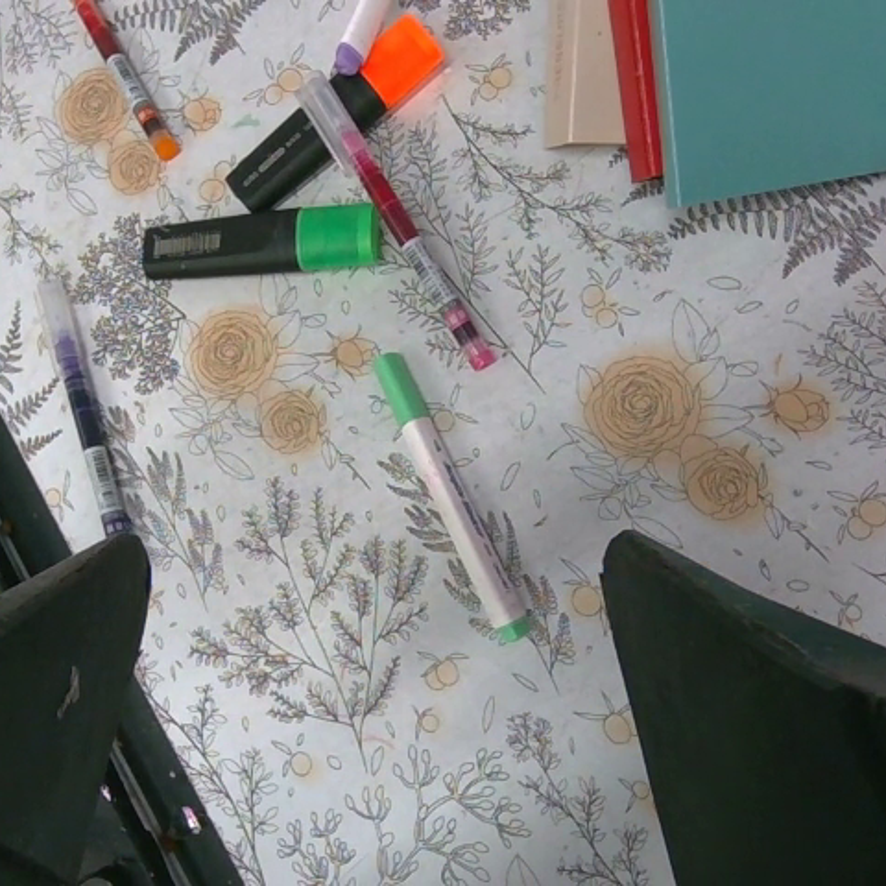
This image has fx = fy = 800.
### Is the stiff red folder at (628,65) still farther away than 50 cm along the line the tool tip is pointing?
no

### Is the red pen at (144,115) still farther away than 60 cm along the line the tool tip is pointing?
no

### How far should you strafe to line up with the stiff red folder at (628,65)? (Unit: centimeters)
right by 9.3 cm

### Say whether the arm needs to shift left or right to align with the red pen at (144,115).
left

